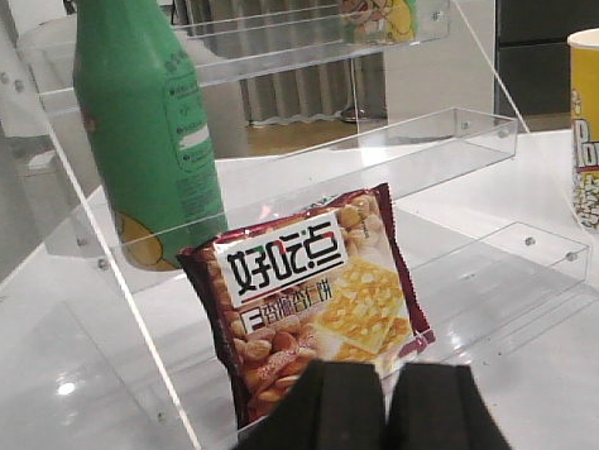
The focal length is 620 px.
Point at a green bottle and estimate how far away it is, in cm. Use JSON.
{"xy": [143, 118], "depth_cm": 33.3}
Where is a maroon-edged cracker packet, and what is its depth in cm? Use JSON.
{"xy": [315, 296], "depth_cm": 37.2}
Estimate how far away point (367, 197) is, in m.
0.398
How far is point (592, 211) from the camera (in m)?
0.604
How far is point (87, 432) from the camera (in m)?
0.399
